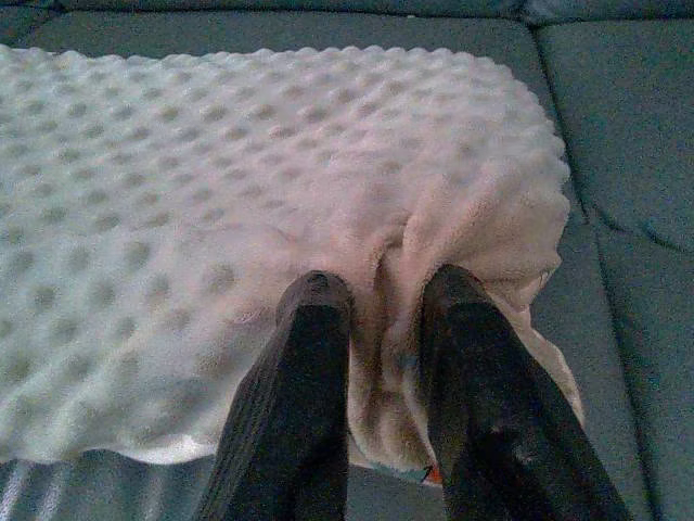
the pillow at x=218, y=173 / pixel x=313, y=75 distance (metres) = 0.082
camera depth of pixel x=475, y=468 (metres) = 0.061
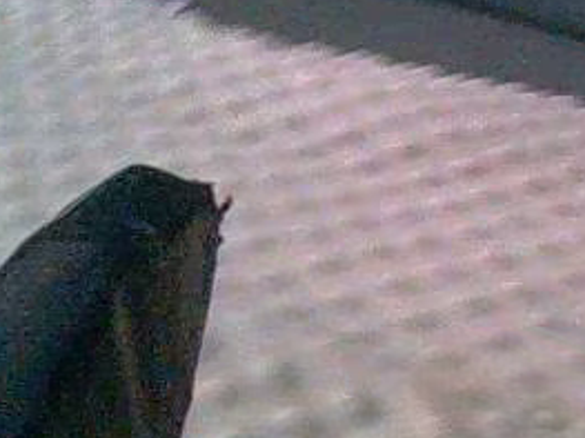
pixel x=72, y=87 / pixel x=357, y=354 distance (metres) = 0.210
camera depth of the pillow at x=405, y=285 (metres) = 0.322
